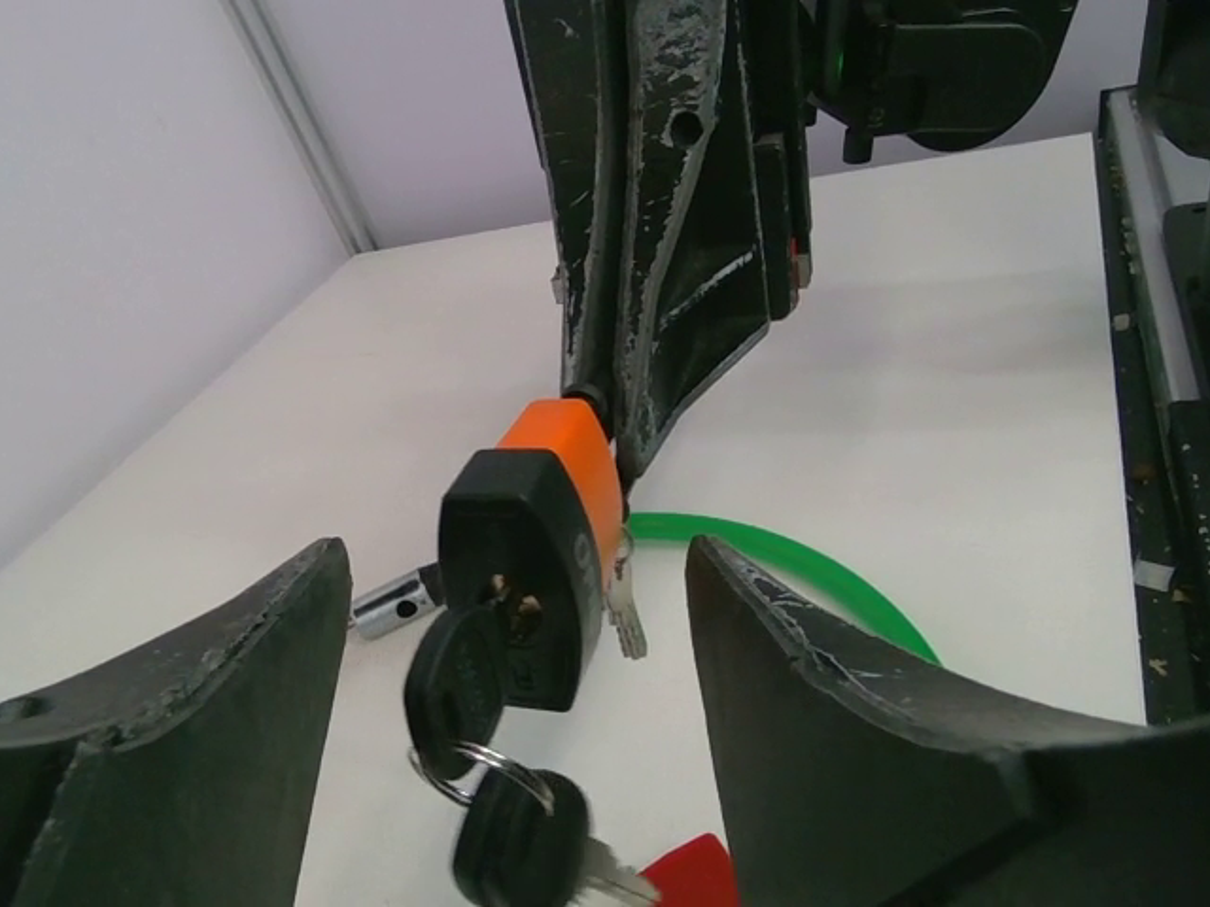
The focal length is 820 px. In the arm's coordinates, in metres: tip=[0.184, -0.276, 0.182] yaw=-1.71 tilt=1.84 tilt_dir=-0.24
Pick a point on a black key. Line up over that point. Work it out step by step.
Black key: pixel (456, 669)
Spot straight below the gripper: (517, 551)
Error right in the picture ~ -0.005 m
Error up in the picture ~ -0.036 m
Picture right, in the arm's axes = (cos(yaw), sin(yaw)) = (cos(-1.71), sin(-1.71)) = (-0.139, -0.990)
Picture up, in the arm's axes = (-sin(yaw), cos(yaw)) = (0.990, -0.139)
Move = error right * picture right + error up * picture up = -0.005 * (-0.139, -0.990) + (-0.036) * (0.990, -0.139) = (-0.035, 0.010) m
Goal = tip + move = (0.184, -0.276) + (-0.035, 0.010) = (0.149, -0.266) m
Length of the move = sqrt((-0.035)**2 + 0.010**2) = 0.036 m
Lined up to begin with (within 0.02 m)? 0.036 >= 0.02, so no
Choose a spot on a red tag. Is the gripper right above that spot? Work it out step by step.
Red tag: pixel (689, 873)
Spot straight below the gripper: (517, 551)
Error right in the picture ~ -0.004 m
Error up in the picture ~ 0.021 m (measured in the arm's xy plane; from this camera angle, the point appears below the landing spot)
Picture right, in the arm's axes = (cos(yaw), sin(yaw)) = (cos(-1.71), sin(-1.71)) = (-0.139, -0.990)
Picture up, in the arm's axes = (-sin(yaw), cos(yaw)) = (0.990, -0.139)
Move = error right * picture right + error up * picture up = -0.004 * (-0.139, -0.990) + 0.021 * (0.990, -0.139) = (0.021, 0.001) m
Goal = tip + move = (0.184, -0.276) + (0.021, 0.001) = (0.205, -0.275) m
Length of the move = sqrt(0.021**2 + 0.001**2) = 0.021 m
Lined up (within 0.02 m)? 0.021 >= 0.02, so no
